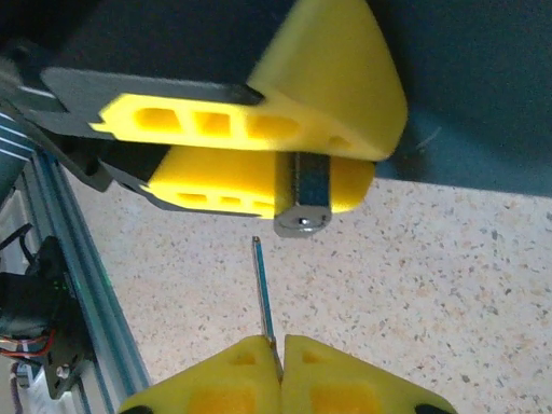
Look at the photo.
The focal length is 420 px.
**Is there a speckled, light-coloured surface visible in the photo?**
Yes, a speckled, light-coloured surface is visible.

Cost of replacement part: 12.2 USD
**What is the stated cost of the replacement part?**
12.2 USD

**Quick one: depth of the spot at (305, 197)? In cm, please. Tell me briefly.**
Approximately 9.3 cm.

**Range to the surface at (519, 264)? In cm, please. Tell me briefly.**
It's roughly 21.0 cm from the lens.

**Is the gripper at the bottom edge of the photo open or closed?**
Closed on a thin object.

**Estimate the camera's range to the surface at (508, 179). In cm, please. Tell me briefly.**
It's roughly 8.4 cm from the lens.

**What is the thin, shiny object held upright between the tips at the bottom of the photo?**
It is a slender metal rod, resembling a small tool or key.

**Let me know the depth of the surface at (372, 250). In cm, please. Tell me briefly.**
Roughly 26.2 cm.

